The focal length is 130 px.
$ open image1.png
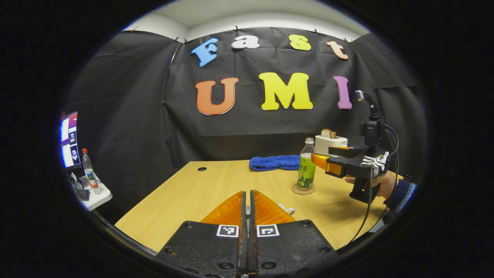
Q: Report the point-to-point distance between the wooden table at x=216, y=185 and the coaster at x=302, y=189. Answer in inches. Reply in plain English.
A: The coaster at x=302, y=189 lies at a distance from the wooden table at x=216, y=185 of about 12.9 inches.
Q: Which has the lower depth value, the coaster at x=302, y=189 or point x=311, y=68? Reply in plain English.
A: Depth-wise, of the coaster at x=302, y=189 and point x=311, y=68, the nearer is the coaster at x=302, y=189.
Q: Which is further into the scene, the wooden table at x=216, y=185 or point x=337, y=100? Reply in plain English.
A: Of the wooden table at x=216, y=185 and point x=337, y=100, the one with the larger depth is point x=337, y=100.
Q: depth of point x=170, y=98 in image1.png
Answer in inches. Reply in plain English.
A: Measured from the camera, point x=170, y=98 in image1.png is 28.7 inches away.
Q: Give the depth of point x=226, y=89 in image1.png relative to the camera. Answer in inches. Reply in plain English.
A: Along the camera's viewing axis, point x=226, y=89 in image1.png is 29.4 inches out.
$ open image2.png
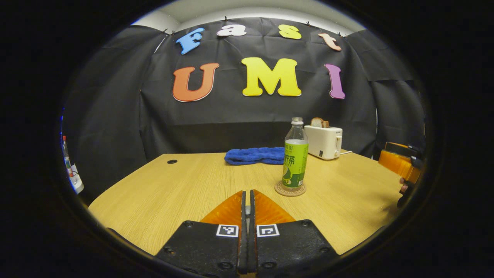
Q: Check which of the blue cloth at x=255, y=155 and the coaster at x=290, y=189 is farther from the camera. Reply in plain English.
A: Of the blue cloth at x=255, y=155 and the coaster at x=290, y=189, the camera is farther from the blue cloth.
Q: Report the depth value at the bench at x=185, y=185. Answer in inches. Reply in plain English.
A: The camera sees the bench at x=185, y=185 at a depth of 12.4 inches.
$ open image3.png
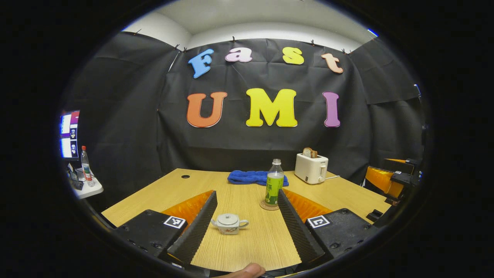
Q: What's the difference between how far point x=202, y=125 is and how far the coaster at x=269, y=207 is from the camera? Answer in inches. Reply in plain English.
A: The front-to-back separation from the coaster at x=269, y=207 back to point x=202, y=125 is 16.0 inches.
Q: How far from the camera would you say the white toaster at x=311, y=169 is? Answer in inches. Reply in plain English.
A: The camera sees the white toaster at x=311, y=169 at a depth of 21.4 inches.
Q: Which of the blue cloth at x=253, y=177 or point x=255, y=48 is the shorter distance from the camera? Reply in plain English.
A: Comparing the blue cloth at x=253, y=177 with point x=255, y=48, the nearer to the camera is the blue cloth at x=253, y=177.
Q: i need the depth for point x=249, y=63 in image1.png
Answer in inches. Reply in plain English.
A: Relative to the camera, point x=249, y=63 in image1.png sits at a depth of 27.6 inches.
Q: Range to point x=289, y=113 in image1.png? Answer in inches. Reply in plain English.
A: The distance from the camera to point x=289, y=113 in image1.png is 27.8 inches.
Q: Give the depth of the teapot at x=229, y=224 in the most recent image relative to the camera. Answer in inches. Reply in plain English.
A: Measured from the camera, the teapot at x=229, y=224 in the most recent image is 8.9 inches away.
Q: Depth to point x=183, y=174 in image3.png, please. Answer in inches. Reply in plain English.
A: Judging by eye, point x=183, y=174 in image3.png is 27.1 inches from the camera.
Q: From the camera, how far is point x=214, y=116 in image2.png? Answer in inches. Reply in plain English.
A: Point x=214, y=116 in image2.png appears at a camera distance of 24.6 inches.
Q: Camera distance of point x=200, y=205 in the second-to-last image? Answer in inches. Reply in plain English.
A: Point x=200, y=205 in the second-to-last image has a depth from the camera of 9.1 inches.
